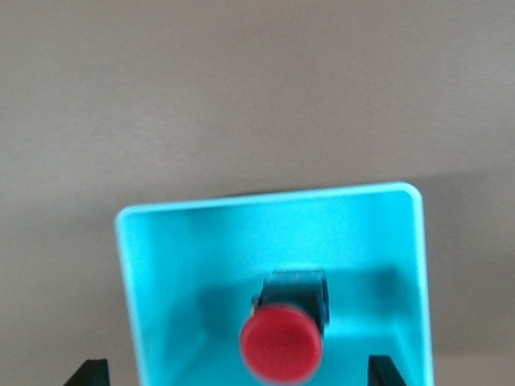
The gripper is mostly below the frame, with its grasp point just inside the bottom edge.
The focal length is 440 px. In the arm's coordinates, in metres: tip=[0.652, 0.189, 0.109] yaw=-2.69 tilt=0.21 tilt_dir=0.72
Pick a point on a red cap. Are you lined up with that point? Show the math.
Red cap: pixel (281, 343)
Where the gripper would land: (259, 332)
Error right in the picture ≈ 0.010 m
Error up in the picture ≈ -0.005 m
Picture right, in the arm's axes = (cos(yaw), sin(yaw)) = (cos(-2.69), sin(-2.69)) = (-0.900, -0.436)
Picture up, in the arm's axes = (-sin(yaw), cos(yaw)) = (0.436, -0.900)
Move = error right × picture right + error up × picture up = 0.010 × (-0.900, -0.436) + (-0.005) × (0.436, -0.900) = (-0.011, 0.000) m
New position = tip + move = (0.652, 0.189) + (-0.011, 0.000) = (0.641, 0.189) m
Length of the move = √((-0.011)² + 0.000²) = 0.011 m
Lined up (within 0.02 m)? 0.011 < 0.02, so yes
